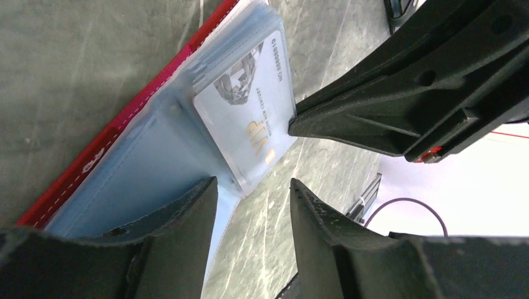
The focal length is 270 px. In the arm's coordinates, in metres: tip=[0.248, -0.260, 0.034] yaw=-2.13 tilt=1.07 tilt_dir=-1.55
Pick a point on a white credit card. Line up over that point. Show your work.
White credit card: pixel (245, 107)
Spot straight below the gripper: (236, 177)
Gap right in the image ≈ 0.000 m
Gap up in the image ≈ 0.042 m
Image right, in the arm's axes = (cos(yaw), sin(yaw)) = (cos(-2.13), sin(-2.13)) = (-0.531, -0.848)
Image up, in the arm's axes = (-sin(yaw), cos(yaw)) = (0.848, -0.531)
Move = gap right × image right + gap up × image up = 0.000 × (-0.531, -0.848) + 0.042 × (0.848, -0.531) = (0.036, -0.022) m
Goal = tip + move = (0.248, -0.260) + (0.036, -0.022) = (0.284, -0.282) m
Length of the move = √(0.036² + (-0.022)²) = 0.042 m
Already lined up (within 0.02 m)? 0.042 ≥ 0.02, so no
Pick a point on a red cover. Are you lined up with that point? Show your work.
Red cover: pixel (39, 213)
Spot straight below the gripper: (236, 177)
Gap right in the image ≈ -0.085 m
Gap up in the image ≈ 0.020 m, after correcting for the viewing angle (in raw pixels, the point is below the landing spot)
Image right, in the arm's axes = (cos(yaw), sin(yaw)) = (cos(-2.13), sin(-2.13)) = (-0.531, -0.848)
Image up, in the arm's axes = (-sin(yaw), cos(yaw)) = (0.848, -0.531)
Move = gap right × image right + gap up × image up = -0.085 × (-0.531, -0.848) + 0.020 × (0.848, -0.531) = (0.062, 0.061) m
Goal = tip + move = (0.248, -0.260) + (0.062, 0.061) = (0.310, -0.199) m
Length of the move = √(0.062² + 0.061²) = 0.087 m
Lined up (within 0.02 m)? 0.087 ≥ 0.02, so no
